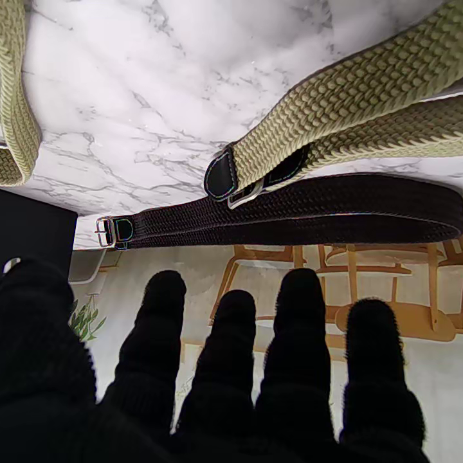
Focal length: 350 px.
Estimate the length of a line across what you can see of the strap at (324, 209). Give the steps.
True size ≈ 34.1 cm
Opposite edges: (136, 213), (462, 207)
Size in the image = sqrt((462 - 136)^2 + (213 - 207)^2) = 326 px
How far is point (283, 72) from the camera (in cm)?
17.3
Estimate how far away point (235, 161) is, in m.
0.23
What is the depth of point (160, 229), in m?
0.42
